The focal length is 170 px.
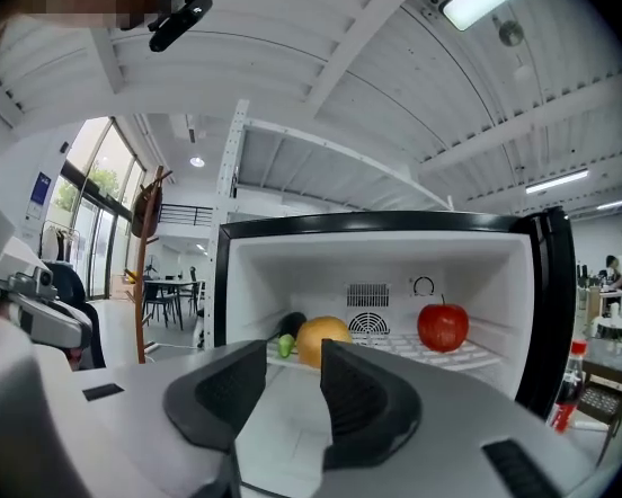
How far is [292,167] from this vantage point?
39.30 inches

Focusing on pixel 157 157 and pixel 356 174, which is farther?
pixel 157 157

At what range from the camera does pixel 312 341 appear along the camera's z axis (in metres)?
0.182

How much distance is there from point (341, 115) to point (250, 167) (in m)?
1.343

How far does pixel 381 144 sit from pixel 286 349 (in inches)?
95.04

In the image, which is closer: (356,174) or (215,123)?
(356,174)

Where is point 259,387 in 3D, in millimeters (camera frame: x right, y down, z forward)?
(-30, 87, 85)

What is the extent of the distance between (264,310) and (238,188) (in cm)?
114.6

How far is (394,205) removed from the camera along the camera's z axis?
1479 mm

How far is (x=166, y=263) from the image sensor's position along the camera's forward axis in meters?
5.126

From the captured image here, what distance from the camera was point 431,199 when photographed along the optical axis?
1284 millimetres

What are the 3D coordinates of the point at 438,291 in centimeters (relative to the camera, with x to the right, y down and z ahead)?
(27.3, 8.6, 31.6)

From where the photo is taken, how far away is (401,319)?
322 millimetres

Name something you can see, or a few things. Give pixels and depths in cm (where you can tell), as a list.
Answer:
- red apple (443, 326): 19.6 cm
- orange (320, 336)

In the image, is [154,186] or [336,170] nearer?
[154,186]

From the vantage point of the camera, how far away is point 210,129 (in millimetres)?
3403

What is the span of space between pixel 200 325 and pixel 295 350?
10.591ft

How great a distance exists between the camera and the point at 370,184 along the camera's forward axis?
1167 mm
